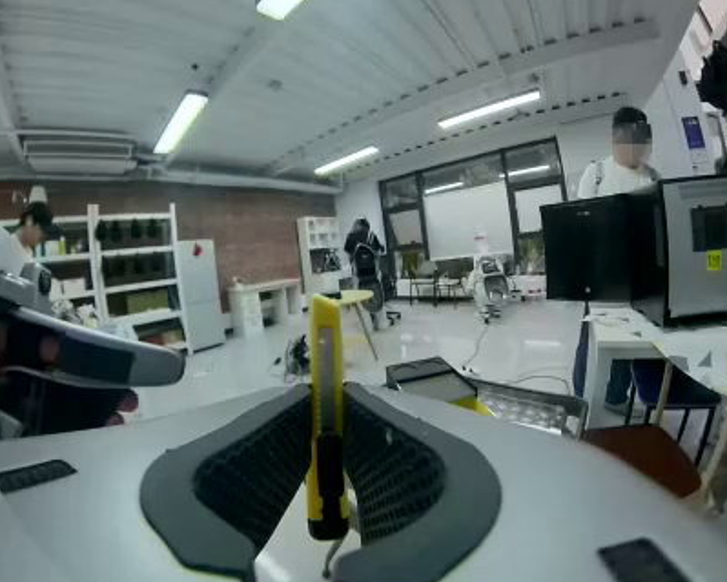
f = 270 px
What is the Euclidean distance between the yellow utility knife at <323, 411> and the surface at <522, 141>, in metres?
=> 5.203
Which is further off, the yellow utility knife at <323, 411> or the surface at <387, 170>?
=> surface at <387, 170>
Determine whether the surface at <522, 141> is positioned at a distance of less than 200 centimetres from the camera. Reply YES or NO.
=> NO
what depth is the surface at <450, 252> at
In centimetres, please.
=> 510.4
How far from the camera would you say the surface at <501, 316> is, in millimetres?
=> 3649
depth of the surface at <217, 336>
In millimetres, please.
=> 3567
